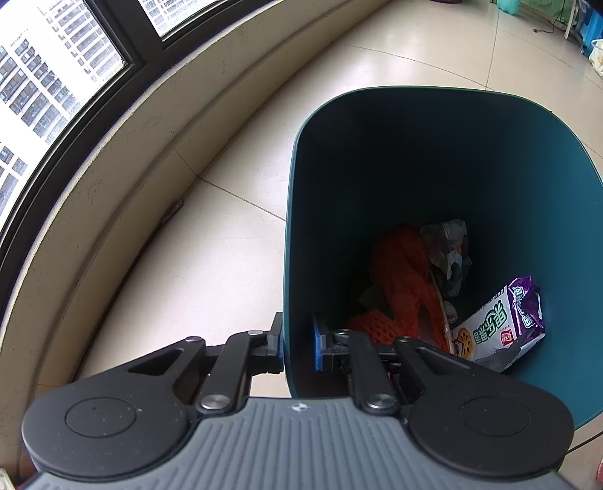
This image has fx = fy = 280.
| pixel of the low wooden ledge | not visible |
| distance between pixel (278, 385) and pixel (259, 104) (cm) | 58 |
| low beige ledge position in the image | (124, 158) |
